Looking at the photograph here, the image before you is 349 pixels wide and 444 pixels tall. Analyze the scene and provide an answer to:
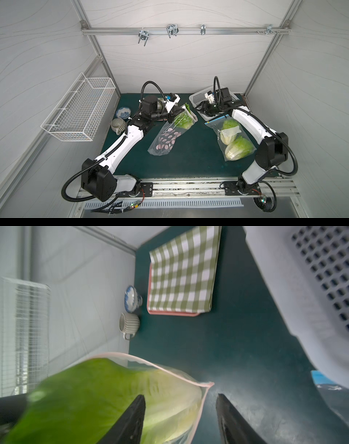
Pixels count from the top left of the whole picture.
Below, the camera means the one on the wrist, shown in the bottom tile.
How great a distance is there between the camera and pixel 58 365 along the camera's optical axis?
0.562 m

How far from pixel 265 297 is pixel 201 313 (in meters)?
0.159

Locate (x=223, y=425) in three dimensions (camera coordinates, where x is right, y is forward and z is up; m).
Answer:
(0.031, 0.084, -0.059)

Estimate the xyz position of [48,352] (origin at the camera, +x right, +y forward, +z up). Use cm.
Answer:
(-56.3, 53.2, -8.3)

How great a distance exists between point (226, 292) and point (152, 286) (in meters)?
0.344

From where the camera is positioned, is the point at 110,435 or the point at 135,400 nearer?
the point at 110,435

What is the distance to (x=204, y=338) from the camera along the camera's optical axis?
349mm

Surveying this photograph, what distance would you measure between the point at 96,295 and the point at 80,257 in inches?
6.27

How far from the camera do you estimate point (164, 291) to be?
1.583 ft

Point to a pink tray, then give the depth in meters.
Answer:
[174,313], 0.429 meters

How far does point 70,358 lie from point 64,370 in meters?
0.606

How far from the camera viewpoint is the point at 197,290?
1.187 ft

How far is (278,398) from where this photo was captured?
0.229m

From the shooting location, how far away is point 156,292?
519mm

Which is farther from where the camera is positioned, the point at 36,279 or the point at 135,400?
the point at 36,279

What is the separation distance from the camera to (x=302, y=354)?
0.686 feet

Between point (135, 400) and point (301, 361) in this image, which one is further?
point (301, 361)

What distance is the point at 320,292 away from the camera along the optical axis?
0.195 m
